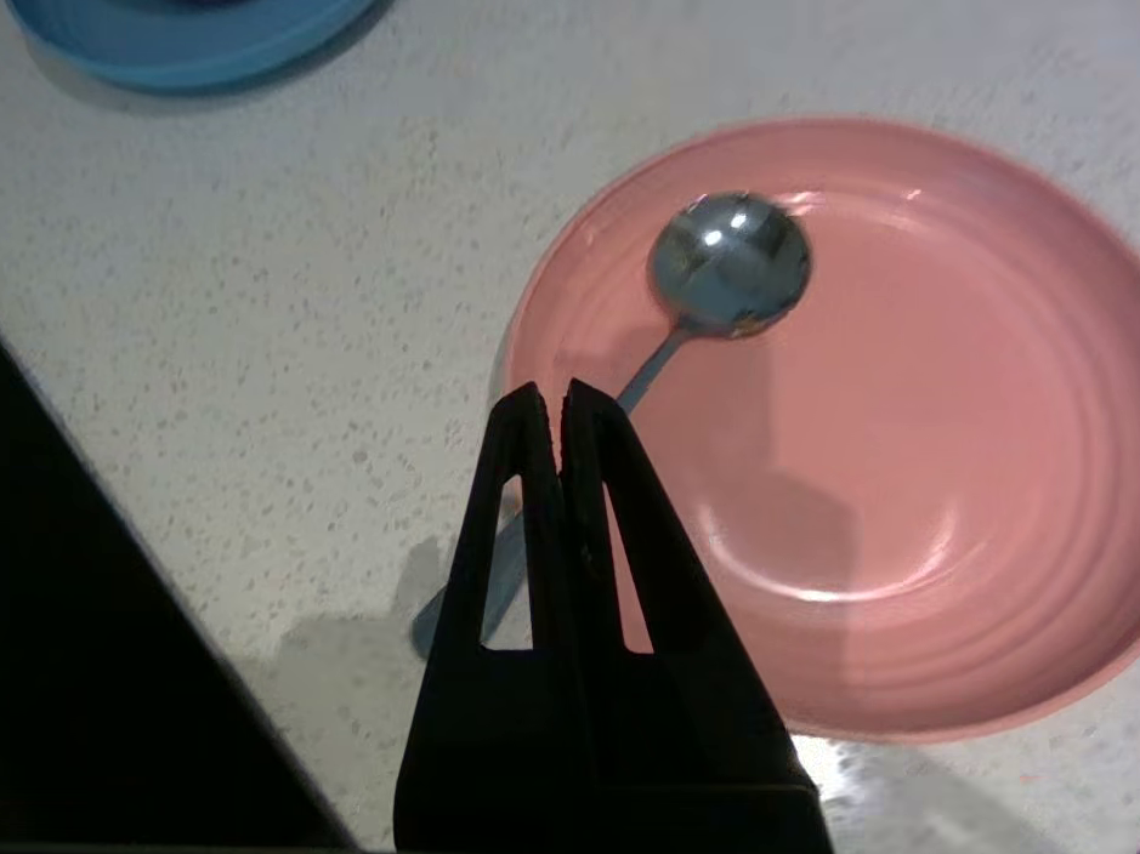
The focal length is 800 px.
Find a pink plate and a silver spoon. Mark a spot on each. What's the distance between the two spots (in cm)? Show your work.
Pink plate: at (974, 487), depth ≈ 22.8 cm
Silver spoon: at (732, 260), depth ≈ 24.1 cm
Gap in the image plane ≈ 9.5 cm
Depth gap = 24.1 − 22.8 = 1.3 cm
Straight-line distance = √(gap in the image plane² + depth gap²) = √(9.5² + 1.3²) = 9.6 cm
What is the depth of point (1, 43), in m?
0.362
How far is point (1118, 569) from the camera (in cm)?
20.9
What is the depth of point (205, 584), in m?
0.257
